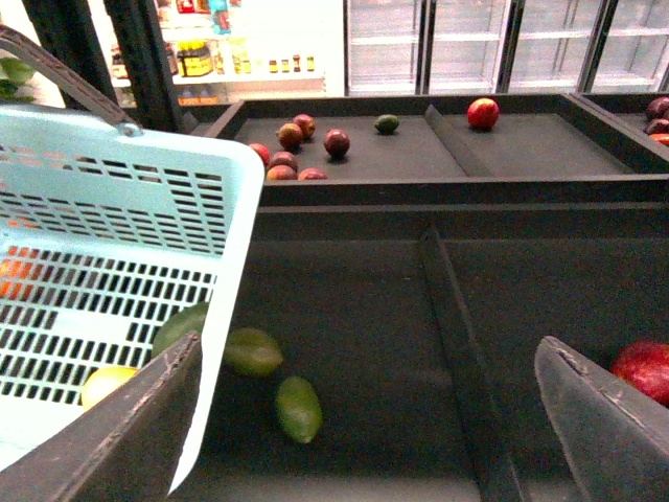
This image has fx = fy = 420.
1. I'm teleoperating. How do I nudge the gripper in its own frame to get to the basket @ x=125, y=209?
Left 240 millimetres / down 115 millimetres / forward 346 millimetres
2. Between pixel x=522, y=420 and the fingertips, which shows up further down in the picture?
Pixel x=522, y=420
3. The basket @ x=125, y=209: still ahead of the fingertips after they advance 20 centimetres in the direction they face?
Yes
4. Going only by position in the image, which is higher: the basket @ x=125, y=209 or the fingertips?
The basket @ x=125, y=209
